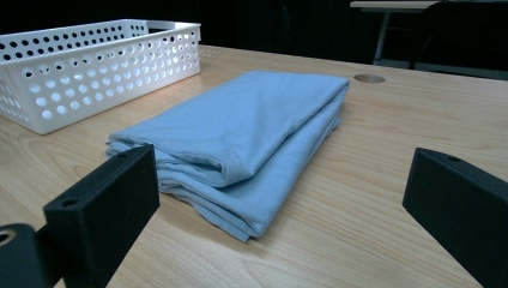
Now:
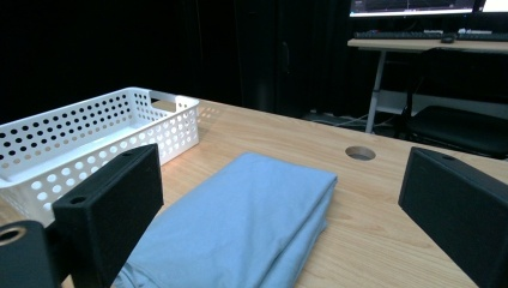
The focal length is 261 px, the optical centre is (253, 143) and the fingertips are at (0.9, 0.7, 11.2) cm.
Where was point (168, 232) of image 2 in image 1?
[173, 121]
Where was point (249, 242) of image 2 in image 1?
[259, 125]
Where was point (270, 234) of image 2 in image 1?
[282, 117]
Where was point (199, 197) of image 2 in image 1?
[204, 98]
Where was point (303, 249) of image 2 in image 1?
[318, 131]
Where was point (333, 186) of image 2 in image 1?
[345, 91]
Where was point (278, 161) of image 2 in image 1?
[286, 72]
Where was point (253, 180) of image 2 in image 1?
[261, 85]
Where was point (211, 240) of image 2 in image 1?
[219, 126]
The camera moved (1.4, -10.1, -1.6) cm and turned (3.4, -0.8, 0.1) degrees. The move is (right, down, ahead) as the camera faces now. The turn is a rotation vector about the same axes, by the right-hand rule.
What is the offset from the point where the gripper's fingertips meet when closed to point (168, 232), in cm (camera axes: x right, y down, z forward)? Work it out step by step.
In image 1: (173, 121)
Lens distortion: small
With the camera's turn undone = (173, 121) rotated by (-3.4, 0.8, -0.1) degrees = (177, 137)
Disparity in y = 137 - 232 = -95 px
Pixels from centre = 137 - 143 = -6 px
Depth = (focal length * move down - pixels from centre * move ahead) / disparity = (261 * (-10.1) - (-6) * (-1.6)) / (-95) = (-2636.1 - 9.6) / (-95) = -2645.7 / (-95) = 27.8 cm
Right of the camera = (x - centre x) * depth / focal length = (168 - 253) * 27.8 / 261 = -9.1 cm
Down from the camera = (y - centre y) * depth / focal length = (232 - 143) * 27.8 / 261 = 9.5 cm
Offset = (right, down, depth) - fingertips = (-9.1, 9.5, 27.8) - (0.9, 0.7, 11.2) = (-10.0, 8.8, 16.6) cm
Is that point where the fingertips would close? no
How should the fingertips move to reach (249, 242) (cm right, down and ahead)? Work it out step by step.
In image 1: (259, 125)
Lens distortion: small
With the camera's turn undone = (259, 125) rotated by (-3.4, 0.8, -0.1) degrees = (263, 140)
Disparity in y = 140 - 242 = -102 px
Pixels from centre = 140 - 143 = -3 px
Depth = (focal length * move down - pixels from centre * move ahead) / disparity = (261 * (-10.1) - (-3) * (-1.6)) / (-102) = (-2636.1 - 4.8) / (-102) = -2640.9 / (-102) = 25.9 cm
Right of the camera = (x - centre x) * depth / focal length = (249 - 253) * 25.9 / 261 = -0.4 cm
Down from the camera = (y - centre y) * depth / focal length = (242 - 143) * 25.9 / 261 = 9.8 cm
Offset = (right, down, depth) - fingertips = (-0.4, 9.8, 25.9) - (0.9, 0.7, 11.2) = (-1.3, 9.1, 14.7) cm
Is that point where the fingertips would close? no
